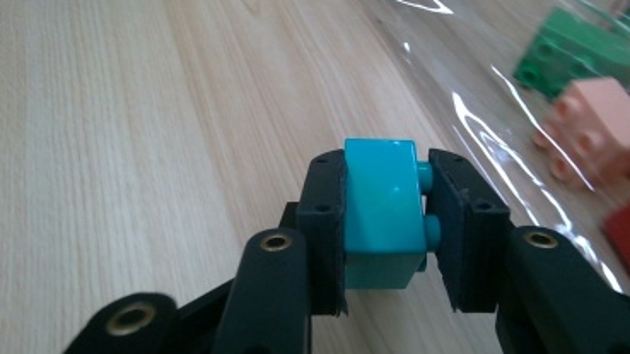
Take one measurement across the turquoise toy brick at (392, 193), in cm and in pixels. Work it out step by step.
True span ≈ 3.7 cm
Endpoints: (392, 141), (392, 288)
Apparent span = 288 - 141 = 147 px
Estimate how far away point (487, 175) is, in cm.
15.1
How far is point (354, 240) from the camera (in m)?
0.080
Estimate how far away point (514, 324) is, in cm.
6.6
